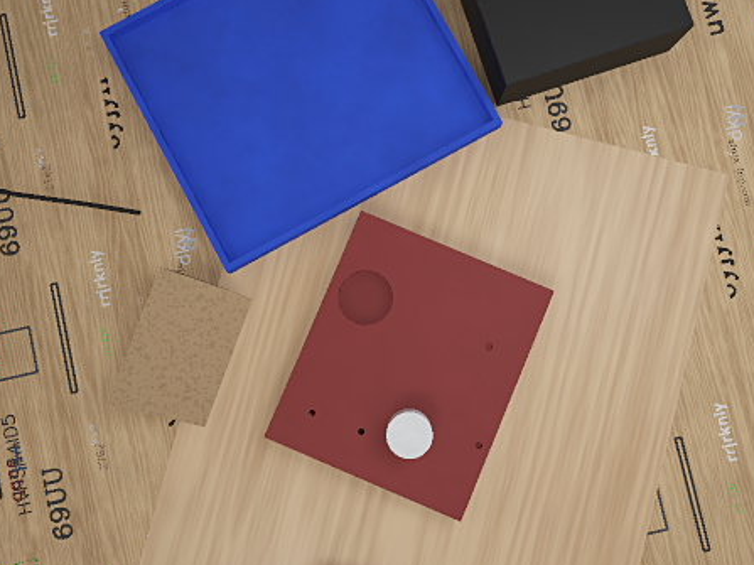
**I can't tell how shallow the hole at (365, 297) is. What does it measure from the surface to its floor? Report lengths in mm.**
6 mm

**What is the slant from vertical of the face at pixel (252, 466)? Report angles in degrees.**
90°

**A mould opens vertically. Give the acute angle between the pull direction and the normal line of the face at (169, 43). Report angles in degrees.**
0°

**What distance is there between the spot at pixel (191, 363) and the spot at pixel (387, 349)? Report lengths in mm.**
163 mm

